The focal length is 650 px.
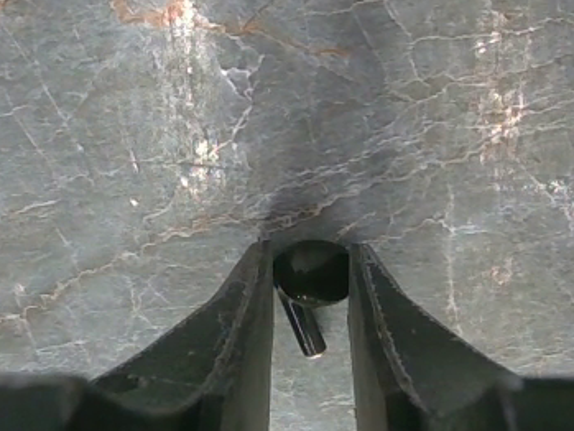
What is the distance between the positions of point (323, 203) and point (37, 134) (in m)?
0.067

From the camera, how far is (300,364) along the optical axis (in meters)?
0.166

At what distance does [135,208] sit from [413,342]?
0.086 metres

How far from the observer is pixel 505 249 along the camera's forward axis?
0.148 metres

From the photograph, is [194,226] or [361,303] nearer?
[361,303]

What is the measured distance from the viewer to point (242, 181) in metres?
0.148

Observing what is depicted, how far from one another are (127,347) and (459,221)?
9.0 cm

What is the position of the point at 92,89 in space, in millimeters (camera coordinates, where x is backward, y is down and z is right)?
(-143, -28, -43)

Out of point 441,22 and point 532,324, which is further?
point 532,324

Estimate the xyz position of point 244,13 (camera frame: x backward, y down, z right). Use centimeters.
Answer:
(-13.3, -4.2, -0.9)

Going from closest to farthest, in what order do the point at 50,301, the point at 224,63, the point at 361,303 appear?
the point at 361,303, the point at 224,63, the point at 50,301

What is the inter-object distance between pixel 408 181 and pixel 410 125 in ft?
0.043

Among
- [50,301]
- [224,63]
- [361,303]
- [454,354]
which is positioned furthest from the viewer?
[50,301]

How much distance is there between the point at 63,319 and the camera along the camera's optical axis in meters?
0.168

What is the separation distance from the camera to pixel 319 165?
0.145 meters

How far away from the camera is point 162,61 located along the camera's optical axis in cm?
13.9

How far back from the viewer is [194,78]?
0.459 ft

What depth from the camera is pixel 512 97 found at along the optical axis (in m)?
0.134

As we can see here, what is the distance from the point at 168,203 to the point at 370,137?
0.050 meters

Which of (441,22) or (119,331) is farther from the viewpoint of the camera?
(119,331)

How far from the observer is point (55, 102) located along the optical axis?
146 millimetres

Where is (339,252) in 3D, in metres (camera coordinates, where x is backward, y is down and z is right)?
(-0.149, 0.008, 0.012)

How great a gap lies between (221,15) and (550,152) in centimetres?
7.7
